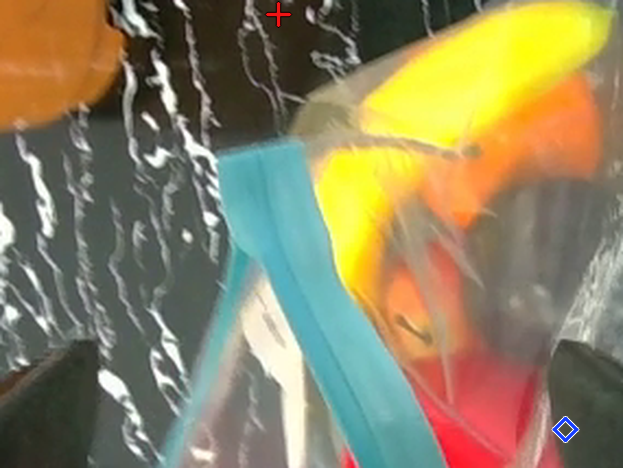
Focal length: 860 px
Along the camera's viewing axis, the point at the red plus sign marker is 0.428 m out.
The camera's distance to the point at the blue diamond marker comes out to 0.141 m.
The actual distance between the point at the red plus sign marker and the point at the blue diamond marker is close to 0.325 m.
